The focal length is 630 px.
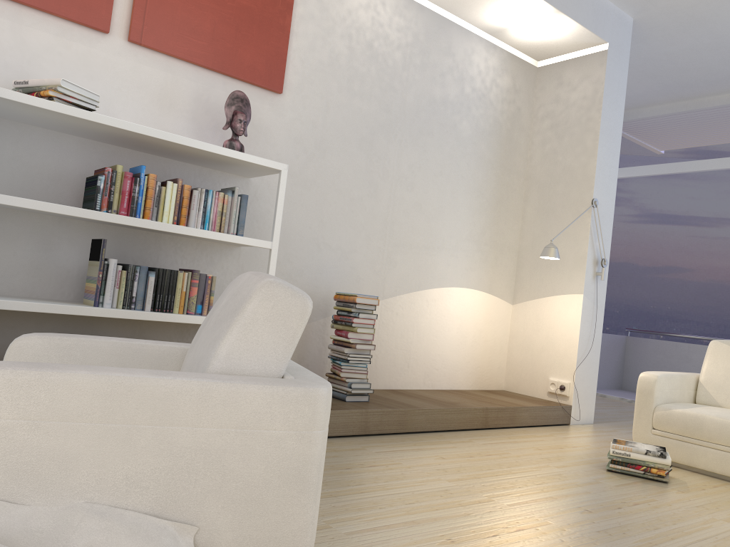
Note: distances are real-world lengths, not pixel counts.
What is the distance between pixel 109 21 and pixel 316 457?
114 inches

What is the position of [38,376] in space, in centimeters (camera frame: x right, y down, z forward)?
(-71, 22, 138)

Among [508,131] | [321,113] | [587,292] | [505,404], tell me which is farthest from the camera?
[508,131]

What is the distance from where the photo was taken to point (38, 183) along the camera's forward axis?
330 cm

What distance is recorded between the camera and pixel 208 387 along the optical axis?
4.92 feet

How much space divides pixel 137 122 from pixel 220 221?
2.49 feet

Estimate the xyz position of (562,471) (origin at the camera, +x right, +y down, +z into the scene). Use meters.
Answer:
(1.10, 1.10, 3.53)

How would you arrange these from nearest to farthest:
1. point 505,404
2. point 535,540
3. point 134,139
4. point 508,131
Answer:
point 535,540, point 134,139, point 505,404, point 508,131

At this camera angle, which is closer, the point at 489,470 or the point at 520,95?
the point at 489,470

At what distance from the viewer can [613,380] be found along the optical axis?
860cm

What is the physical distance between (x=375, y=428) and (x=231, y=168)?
181 centimetres

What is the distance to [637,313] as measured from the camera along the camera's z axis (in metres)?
11.2

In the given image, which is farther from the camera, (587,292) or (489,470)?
(587,292)

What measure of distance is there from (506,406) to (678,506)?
1.71 metres

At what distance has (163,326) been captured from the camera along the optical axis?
374cm

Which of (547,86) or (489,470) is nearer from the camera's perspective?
(489,470)

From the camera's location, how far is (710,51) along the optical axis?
6.06 m

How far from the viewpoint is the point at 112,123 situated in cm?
308

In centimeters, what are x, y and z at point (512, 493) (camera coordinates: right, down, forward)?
(69, 103, 294)

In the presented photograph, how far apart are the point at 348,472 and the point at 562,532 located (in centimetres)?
99

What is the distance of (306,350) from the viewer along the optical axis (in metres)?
4.39

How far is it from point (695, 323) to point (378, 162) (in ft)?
28.1

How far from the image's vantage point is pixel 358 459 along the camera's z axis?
3.25 metres
